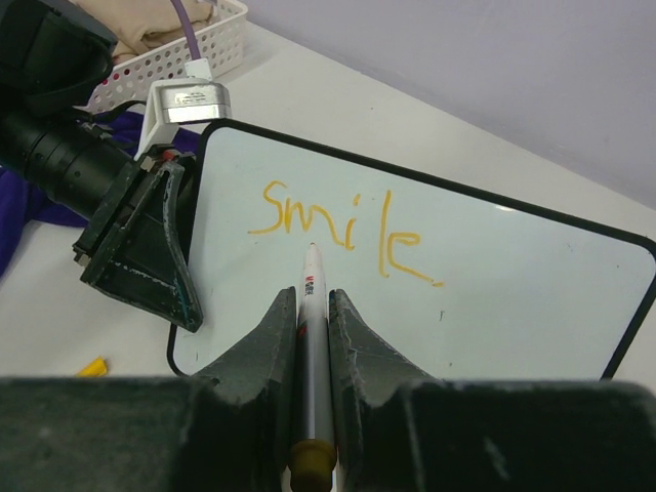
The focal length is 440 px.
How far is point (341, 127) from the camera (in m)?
0.602
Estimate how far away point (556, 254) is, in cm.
26.2
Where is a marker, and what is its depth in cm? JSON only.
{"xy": [313, 451], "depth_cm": 8.1}
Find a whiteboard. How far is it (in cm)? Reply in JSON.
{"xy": [503, 289], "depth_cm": 27.3}
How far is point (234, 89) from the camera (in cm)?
63.2
